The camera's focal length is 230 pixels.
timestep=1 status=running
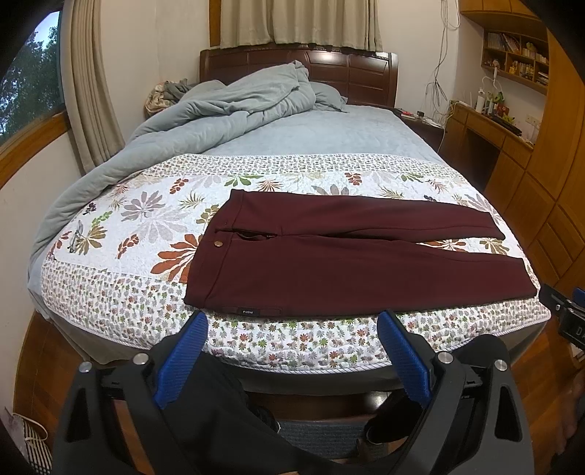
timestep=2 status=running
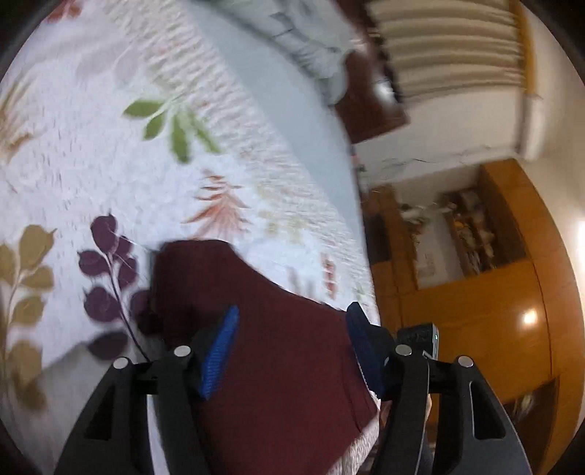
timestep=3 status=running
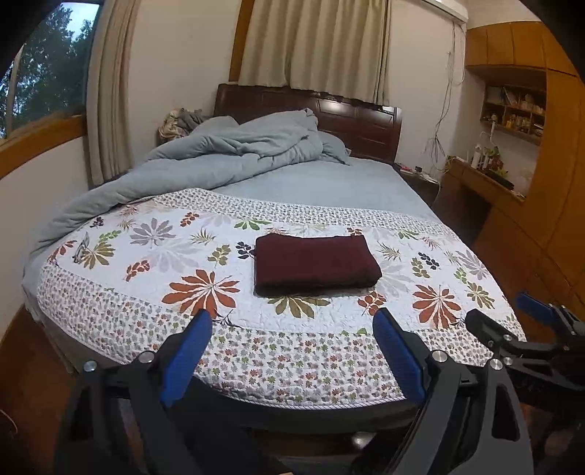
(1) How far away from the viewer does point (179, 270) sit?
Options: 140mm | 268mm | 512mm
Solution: 512mm
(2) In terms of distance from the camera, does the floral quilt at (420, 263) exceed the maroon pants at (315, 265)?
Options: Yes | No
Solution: Yes
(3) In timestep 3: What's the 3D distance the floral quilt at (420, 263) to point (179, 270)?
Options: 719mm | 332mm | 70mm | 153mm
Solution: 719mm
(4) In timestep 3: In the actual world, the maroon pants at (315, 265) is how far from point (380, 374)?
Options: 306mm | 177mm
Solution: 306mm
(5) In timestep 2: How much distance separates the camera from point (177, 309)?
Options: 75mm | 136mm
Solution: 136mm
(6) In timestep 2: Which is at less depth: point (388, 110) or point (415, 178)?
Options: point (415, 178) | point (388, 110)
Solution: point (388, 110)
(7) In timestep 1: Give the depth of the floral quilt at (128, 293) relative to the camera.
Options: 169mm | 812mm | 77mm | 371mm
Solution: 371mm
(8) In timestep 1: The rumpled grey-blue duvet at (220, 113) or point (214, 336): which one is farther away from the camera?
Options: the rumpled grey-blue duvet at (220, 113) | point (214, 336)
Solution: the rumpled grey-blue duvet at (220, 113)
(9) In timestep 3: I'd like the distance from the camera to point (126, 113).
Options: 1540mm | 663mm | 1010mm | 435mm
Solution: 1010mm
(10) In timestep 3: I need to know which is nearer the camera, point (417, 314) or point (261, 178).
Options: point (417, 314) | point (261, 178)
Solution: point (417, 314)
